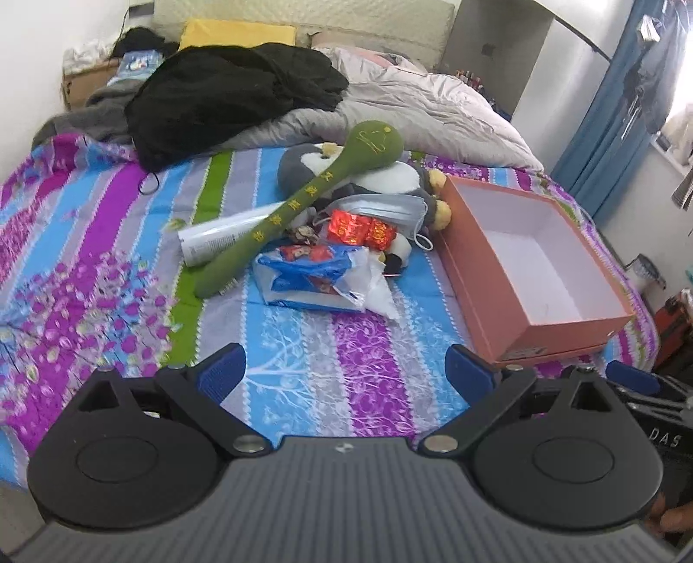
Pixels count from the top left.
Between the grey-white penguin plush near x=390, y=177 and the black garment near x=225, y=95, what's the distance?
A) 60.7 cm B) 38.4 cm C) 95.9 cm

B

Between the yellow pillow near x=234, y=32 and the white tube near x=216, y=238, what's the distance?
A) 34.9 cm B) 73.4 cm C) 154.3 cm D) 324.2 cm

C

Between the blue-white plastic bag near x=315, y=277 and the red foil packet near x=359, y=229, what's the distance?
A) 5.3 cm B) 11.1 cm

B

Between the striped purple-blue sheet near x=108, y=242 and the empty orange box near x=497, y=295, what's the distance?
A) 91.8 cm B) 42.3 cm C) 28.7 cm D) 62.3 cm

D

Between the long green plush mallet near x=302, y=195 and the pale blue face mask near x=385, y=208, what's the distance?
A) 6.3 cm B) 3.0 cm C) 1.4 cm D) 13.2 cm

D

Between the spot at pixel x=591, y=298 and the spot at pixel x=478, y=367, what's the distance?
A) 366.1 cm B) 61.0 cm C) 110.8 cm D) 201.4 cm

B

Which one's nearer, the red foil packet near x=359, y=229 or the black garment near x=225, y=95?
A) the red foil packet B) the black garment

A

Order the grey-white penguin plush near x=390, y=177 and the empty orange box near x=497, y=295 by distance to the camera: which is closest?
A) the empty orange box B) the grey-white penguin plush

A

